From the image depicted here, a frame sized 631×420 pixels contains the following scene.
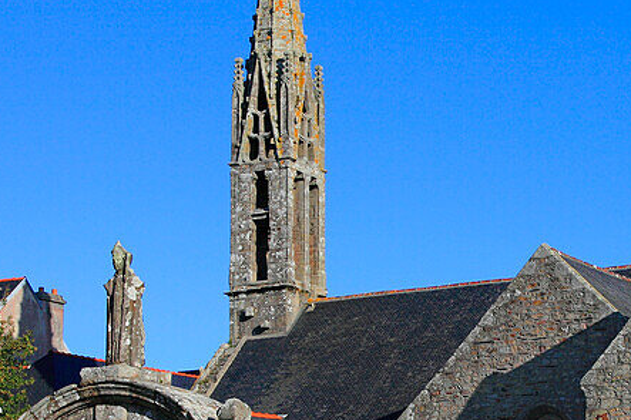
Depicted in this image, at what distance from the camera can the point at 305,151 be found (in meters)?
41.6

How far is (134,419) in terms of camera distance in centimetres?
1515

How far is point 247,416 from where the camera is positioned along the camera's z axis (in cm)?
1458

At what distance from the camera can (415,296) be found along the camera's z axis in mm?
37472

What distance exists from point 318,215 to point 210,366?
577cm

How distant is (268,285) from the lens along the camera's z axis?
4009 cm

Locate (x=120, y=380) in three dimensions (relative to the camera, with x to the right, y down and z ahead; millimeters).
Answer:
(-2126, 1879, 15216)

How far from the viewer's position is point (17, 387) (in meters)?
32.5

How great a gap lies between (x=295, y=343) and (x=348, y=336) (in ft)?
6.12

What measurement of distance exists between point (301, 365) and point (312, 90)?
9532 millimetres

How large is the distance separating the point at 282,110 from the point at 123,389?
26.8 m

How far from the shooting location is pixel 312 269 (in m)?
41.0

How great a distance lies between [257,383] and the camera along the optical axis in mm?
36826

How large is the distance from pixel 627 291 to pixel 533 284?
10.5 feet

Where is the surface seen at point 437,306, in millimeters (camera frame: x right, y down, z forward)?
(3256, 2574, 36380)

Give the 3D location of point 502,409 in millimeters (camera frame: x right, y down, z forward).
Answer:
(3816, 4088, 27724)

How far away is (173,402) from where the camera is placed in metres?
14.8

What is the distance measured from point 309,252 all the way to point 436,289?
17.4ft
